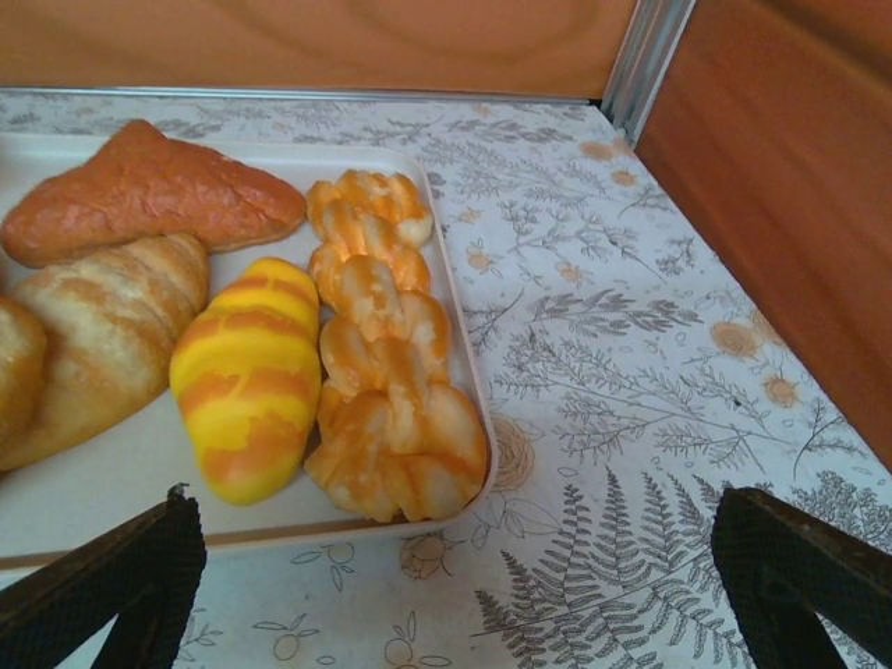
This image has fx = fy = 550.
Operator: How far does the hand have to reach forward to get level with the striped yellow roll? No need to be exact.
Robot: 11 cm
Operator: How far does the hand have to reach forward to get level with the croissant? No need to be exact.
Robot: 11 cm
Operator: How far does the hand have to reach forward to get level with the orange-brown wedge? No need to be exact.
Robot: 20 cm
